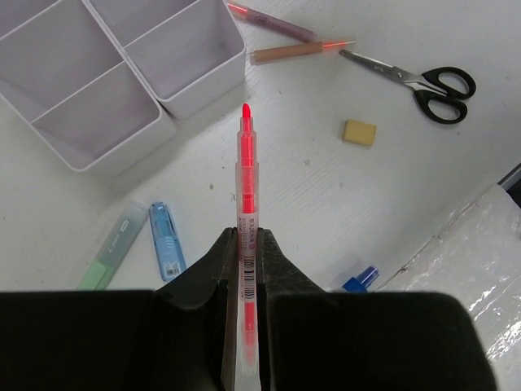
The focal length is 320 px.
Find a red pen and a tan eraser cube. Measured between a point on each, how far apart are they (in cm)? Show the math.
Red pen: pixel (247, 167), depth ≈ 13.0 cm
Tan eraser cube: pixel (361, 133), depth ≈ 34.5 cm
Difference in the image plane ≈ 12.7 cm
Depth difference = 34.5 - 13.0 = 21.5 cm
Distance = √(difference in the image plane² + depth difference²) = √(12.7² + 21.5²) = 25.0 cm
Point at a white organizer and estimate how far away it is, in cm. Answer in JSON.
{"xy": [87, 69], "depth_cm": 31.1}
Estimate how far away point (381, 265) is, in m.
0.36
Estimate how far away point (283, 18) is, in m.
0.35
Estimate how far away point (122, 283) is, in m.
0.34
